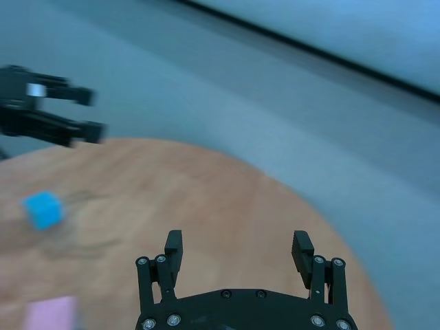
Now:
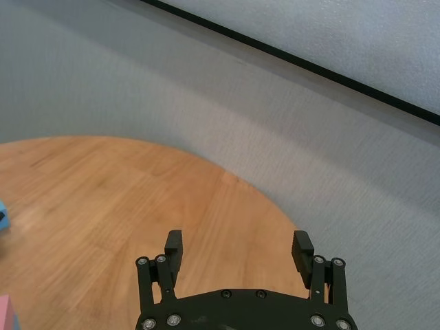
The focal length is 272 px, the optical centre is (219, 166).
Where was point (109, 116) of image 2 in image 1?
[149, 117]
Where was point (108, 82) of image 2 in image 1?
[148, 84]
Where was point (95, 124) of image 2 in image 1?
[136, 124]
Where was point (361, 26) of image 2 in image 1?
[419, 24]
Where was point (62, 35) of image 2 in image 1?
[107, 40]
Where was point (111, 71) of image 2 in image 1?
[152, 73]
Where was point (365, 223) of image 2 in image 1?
[413, 232]
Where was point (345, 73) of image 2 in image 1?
[397, 74]
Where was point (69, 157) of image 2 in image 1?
[115, 159]
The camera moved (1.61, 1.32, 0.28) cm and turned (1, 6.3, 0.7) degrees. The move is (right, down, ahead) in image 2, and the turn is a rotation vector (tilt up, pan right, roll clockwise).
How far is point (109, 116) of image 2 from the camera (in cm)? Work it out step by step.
Same point in image 1: (149, 117)
Lens distortion: small
Corrected for the turn = (149, 117) rotated by (-1, -6.3, -0.7) degrees = (116, 121)
Parallax in x = 116 - 109 = 7 px, too small to triangulate
Depth by eye ~ 66.9 cm
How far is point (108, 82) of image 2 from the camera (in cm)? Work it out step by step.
Same point in image 1: (148, 84)
Lens distortion: small
Corrected for the turn = (148, 84) rotated by (-1, -6.3, -0.7) degrees = (114, 87)
Parallax in x = 114 - 108 = 6 px, too small to triangulate
Depth by eye ~ 62.9 cm
